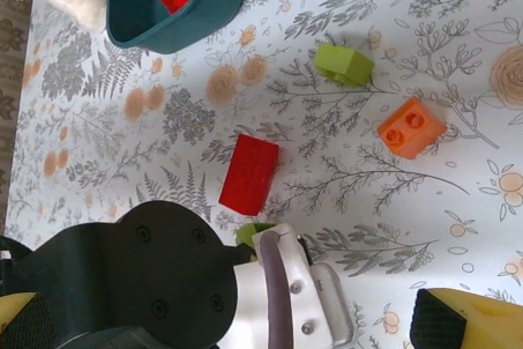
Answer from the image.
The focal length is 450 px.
Of the gripper's right or left sides in the wrist camera view, which one has the loose green lego at column 343, row 64?
=> right
If the loose orange lego at column 411, row 126 were nudged toward the picture's centre line, which way would it travel, right or left?
=> left
